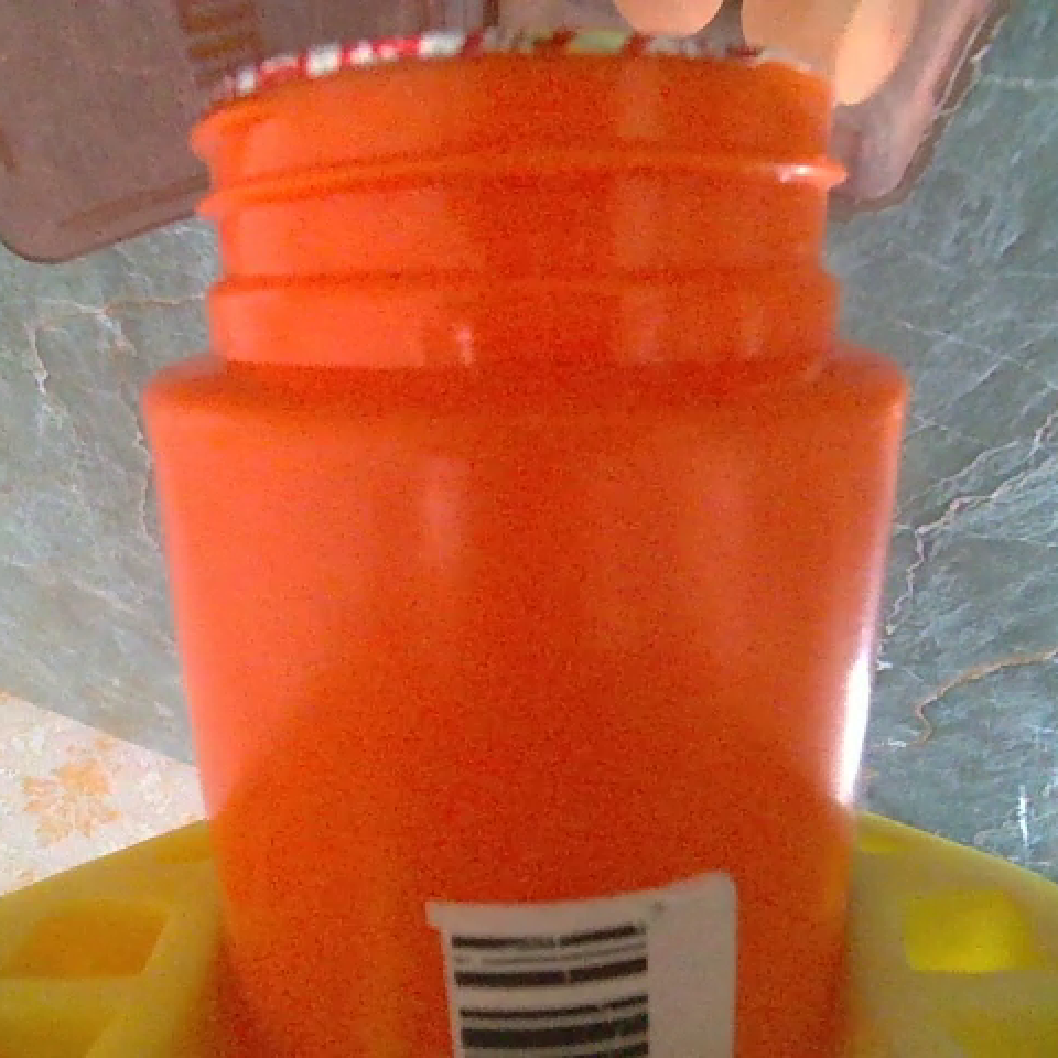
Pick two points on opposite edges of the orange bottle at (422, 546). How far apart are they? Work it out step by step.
Actual size ≈ 4.9 cm
Edges: (168, 546), (882, 546)
Size in pixels = 882 - 168 = 714 px
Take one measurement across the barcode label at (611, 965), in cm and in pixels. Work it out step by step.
Actual size ≈ 2.0 cm
Edges: (446, 965), (735, 965)
Size in pixels = 735 - 446 = 289 px
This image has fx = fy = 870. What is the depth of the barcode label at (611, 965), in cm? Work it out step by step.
Depth = focal length · actual size / size in pixels = 870 · 2.0 / 289 = 6.0 cm
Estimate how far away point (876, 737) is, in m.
0.210
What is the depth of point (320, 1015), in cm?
6.0
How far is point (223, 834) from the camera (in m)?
0.063
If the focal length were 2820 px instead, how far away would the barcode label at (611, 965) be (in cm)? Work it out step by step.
Depth = focal length · actual size / size in pixels = 2820 · 2.0 / 289 = 19.5 cm
